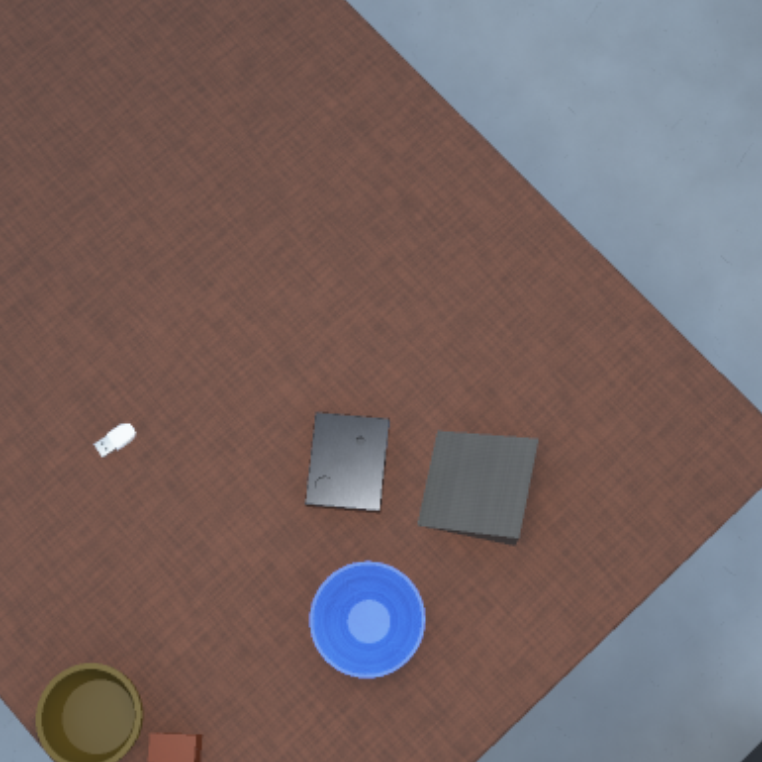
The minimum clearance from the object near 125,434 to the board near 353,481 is 13.3 cm.
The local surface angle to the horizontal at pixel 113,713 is 0 degrees.
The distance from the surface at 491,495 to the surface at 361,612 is 12.7 cm.
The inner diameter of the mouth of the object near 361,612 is 7.7 cm.
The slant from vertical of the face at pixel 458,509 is 59 degrees.
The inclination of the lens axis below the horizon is 76 degrees.
